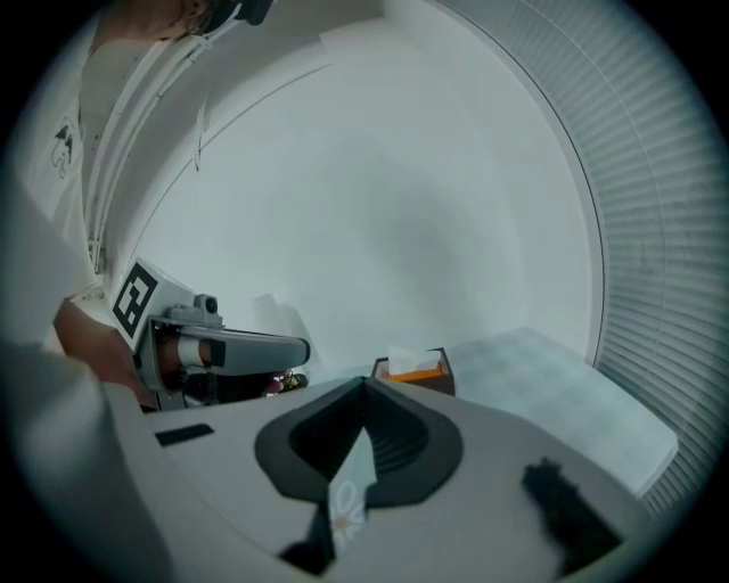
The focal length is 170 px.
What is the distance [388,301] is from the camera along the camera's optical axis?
583mm

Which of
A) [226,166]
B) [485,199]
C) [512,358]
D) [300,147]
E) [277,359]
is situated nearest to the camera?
[277,359]

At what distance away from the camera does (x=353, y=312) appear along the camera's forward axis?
2.003 feet

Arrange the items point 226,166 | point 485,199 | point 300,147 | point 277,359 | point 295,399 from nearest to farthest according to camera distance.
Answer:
point 295,399 < point 277,359 < point 485,199 < point 300,147 < point 226,166

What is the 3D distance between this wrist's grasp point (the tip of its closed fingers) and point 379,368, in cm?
38.9

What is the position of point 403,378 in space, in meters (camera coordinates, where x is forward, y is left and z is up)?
(0.366, -0.088, -0.205)

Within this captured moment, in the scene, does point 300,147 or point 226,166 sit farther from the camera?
point 226,166

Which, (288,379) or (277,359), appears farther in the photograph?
(288,379)

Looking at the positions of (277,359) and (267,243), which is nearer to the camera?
(277,359)

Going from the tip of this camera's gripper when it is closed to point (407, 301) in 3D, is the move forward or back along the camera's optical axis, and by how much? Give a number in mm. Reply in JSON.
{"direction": "forward", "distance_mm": 467}

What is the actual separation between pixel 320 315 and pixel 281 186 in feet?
1.78

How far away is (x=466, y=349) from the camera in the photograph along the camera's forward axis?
1.715 feet

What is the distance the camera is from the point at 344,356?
644 millimetres

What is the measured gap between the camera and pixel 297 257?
61.8cm

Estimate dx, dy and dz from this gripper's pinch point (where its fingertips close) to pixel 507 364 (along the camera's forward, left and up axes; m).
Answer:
(0.266, -0.398, -0.155)

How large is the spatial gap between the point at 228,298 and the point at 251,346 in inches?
33.25

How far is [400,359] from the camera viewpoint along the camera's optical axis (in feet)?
1.33

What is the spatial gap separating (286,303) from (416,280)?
50.4 cm

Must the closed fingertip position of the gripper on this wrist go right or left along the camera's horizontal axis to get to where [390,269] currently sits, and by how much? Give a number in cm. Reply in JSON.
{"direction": "right", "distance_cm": 8.9}

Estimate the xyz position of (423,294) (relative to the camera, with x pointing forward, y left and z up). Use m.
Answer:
(0.561, -0.193, -0.016)

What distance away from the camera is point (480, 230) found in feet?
1.63

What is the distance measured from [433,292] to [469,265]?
15.2 centimetres

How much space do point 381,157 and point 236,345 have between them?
665 mm

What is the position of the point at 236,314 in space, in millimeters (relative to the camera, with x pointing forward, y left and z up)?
(721, 630, -124)

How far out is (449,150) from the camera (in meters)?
0.47

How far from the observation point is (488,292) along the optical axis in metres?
0.52

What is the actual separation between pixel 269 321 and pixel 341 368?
32.9cm
